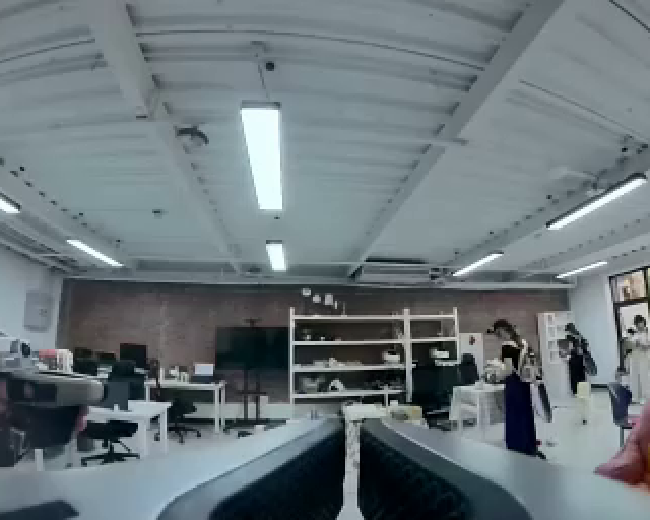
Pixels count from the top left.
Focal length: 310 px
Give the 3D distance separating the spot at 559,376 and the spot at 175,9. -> ~6.81 m.
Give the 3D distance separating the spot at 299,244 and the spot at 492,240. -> ~2.99 m.
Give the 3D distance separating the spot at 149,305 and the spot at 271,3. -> ~5.13 m.
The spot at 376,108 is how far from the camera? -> ~2.02 m.
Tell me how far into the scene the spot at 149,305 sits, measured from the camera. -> ~5.05 m.
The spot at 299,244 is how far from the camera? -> ~4.70 m.
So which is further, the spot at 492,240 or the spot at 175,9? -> The spot at 492,240.
